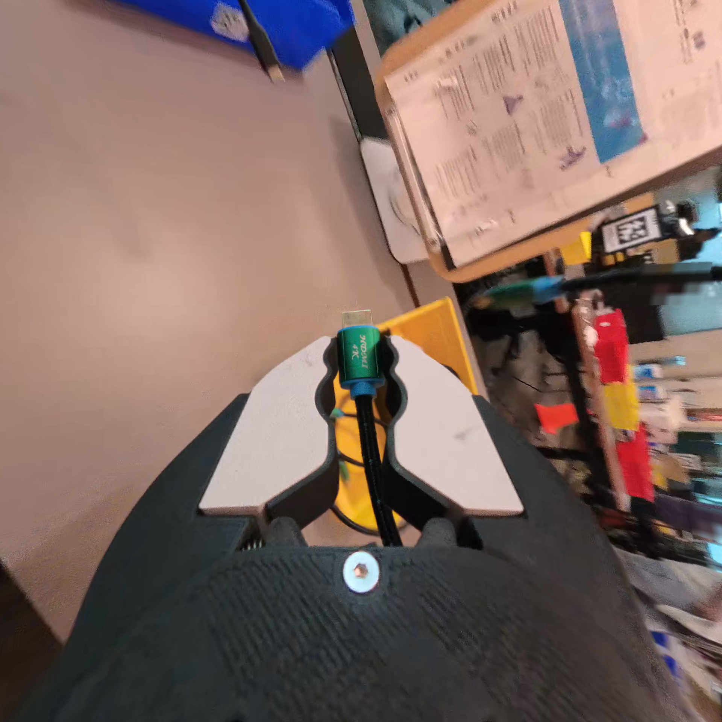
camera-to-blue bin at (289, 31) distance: 38.9 centimeters.
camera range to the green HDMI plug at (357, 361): 13.0 centimeters.
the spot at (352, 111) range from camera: 54.1 centimeters.
